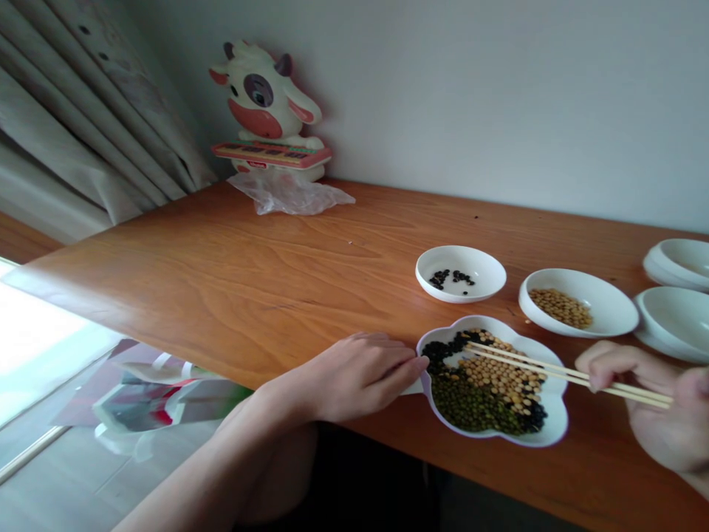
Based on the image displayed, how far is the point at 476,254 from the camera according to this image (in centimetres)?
31.1

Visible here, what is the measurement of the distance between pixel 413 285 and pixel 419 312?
57 millimetres

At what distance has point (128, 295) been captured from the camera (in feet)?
1.252

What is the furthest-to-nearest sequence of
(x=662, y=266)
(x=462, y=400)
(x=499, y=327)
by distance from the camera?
(x=662, y=266)
(x=499, y=327)
(x=462, y=400)

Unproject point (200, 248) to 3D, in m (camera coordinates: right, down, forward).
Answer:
(-0.273, -0.040, 0.448)

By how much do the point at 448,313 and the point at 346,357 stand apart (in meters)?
0.168

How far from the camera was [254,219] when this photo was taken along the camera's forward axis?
520 mm

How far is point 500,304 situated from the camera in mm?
306

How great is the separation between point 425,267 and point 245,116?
582 millimetres

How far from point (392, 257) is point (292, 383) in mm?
275

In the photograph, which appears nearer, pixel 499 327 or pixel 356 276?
pixel 499 327

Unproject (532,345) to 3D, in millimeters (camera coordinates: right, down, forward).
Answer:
(193, 115, 227)

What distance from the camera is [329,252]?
0.417 metres

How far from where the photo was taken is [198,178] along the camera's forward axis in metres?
0.615

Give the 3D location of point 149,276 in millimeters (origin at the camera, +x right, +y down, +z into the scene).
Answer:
(-323, 22, 406)

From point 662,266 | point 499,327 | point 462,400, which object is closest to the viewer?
point 462,400

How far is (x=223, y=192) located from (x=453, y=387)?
0.713 metres

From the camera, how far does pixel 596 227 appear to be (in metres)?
0.408

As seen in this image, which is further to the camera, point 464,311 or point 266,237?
point 266,237

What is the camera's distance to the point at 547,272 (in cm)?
27.3

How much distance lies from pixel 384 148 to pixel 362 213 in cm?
21.3

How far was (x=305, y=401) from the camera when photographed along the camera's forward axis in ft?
0.598
